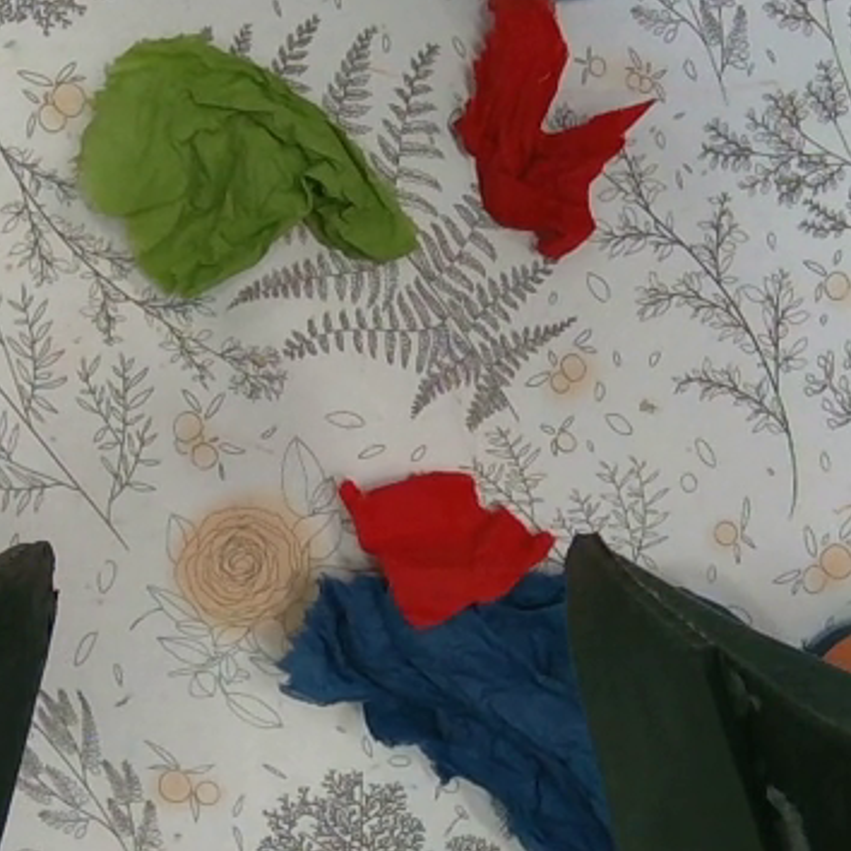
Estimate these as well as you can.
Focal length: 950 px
Q: The dark blue scrap @ [479, 691] fixed: must the gripper move left to align with it? True or false?
A: false
Q: Moving the red scrap @ [453, 554] toward the dark blue scrap @ [479, 691]: up or down, as seen in the picture?
A: down
Q: As pictured, are the gripper fingers to the right or the left of the red scrap @ [453, 554]?
A: left
